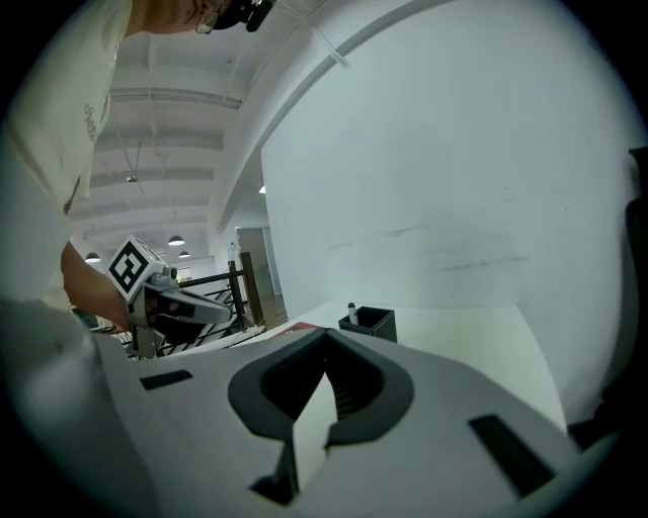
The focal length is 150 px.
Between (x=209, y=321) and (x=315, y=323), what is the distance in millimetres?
449

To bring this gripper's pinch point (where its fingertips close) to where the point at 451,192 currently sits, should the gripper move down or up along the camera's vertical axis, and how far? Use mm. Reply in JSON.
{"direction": "up", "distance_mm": 249}

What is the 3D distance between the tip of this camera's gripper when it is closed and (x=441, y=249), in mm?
493

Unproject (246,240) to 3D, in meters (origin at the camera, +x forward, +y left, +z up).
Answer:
(4.282, 2.336, 0.501)

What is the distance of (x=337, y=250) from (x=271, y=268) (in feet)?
14.05

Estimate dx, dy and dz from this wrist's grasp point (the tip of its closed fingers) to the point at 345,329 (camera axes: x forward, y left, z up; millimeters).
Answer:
(182, -49, -92)

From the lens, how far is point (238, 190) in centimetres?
184.1

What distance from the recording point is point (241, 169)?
1.45 meters

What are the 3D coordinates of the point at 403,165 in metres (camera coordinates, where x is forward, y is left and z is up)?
(0.453, -0.275, 0.320)

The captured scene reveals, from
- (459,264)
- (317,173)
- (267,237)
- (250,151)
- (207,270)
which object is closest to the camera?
(459,264)

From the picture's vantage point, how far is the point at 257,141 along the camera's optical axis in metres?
1.09

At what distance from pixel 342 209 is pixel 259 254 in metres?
4.39

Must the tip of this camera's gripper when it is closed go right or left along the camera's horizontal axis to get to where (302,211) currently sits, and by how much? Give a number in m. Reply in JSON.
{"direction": "left", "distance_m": 0.124}

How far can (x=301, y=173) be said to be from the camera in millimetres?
832

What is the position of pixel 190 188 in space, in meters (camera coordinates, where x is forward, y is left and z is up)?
(3.138, 3.600, 1.844)

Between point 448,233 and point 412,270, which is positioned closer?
point 448,233

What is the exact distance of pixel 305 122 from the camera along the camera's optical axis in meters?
0.75

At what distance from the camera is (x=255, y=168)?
1.47 meters

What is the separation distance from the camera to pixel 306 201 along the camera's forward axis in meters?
0.84

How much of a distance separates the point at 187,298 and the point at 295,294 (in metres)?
0.92

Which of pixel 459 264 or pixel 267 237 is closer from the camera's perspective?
pixel 459 264

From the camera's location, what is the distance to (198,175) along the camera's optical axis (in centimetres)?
290.6

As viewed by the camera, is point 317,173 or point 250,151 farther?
point 250,151

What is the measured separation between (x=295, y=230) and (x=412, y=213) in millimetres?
683

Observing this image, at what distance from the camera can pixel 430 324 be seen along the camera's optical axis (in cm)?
36.9

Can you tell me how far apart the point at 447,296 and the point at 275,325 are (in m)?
2.41

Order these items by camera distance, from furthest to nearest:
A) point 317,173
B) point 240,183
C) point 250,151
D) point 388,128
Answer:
point 240,183
point 250,151
point 317,173
point 388,128
